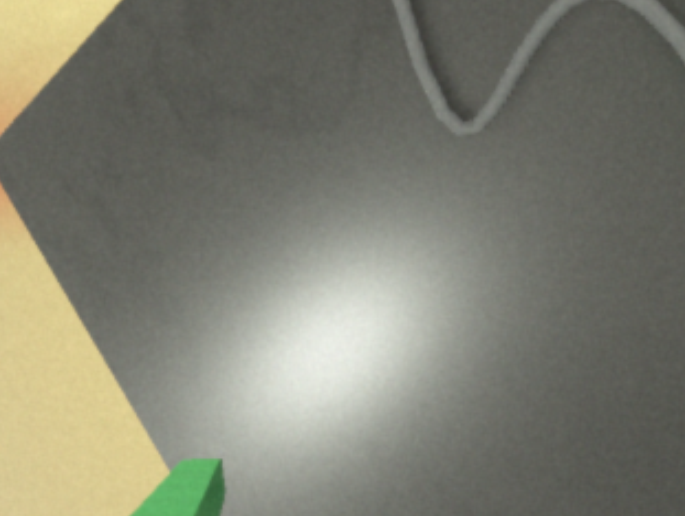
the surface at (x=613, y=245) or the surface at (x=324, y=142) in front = The surface at (x=613, y=245).
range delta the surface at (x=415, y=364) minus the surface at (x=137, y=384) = -181 mm.
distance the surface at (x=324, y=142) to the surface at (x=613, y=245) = 134 mm.
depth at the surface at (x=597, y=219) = 237 mm.
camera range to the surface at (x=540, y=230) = 254 mm.
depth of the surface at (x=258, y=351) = 400 mm.
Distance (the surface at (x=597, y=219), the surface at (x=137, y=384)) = 376 mm.
